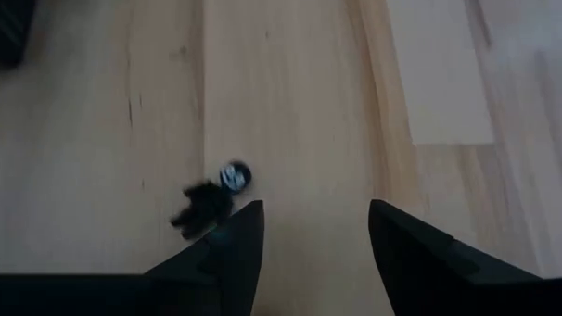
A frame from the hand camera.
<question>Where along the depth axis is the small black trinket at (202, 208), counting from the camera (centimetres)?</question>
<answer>Approx. 12.1 cm.</answer>
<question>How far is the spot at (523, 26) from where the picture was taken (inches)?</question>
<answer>Approx. 6.4 in.</answer>
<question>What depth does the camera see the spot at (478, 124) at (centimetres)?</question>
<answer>Approx. 14.3 cm.</answer>
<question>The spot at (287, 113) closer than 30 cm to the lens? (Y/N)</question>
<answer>Y.</answer>
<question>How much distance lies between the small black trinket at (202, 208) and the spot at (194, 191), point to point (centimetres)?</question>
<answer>Approx. 0.8 cm.</answer>
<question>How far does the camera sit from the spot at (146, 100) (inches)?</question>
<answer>Approx. 5.2 in.</answer>
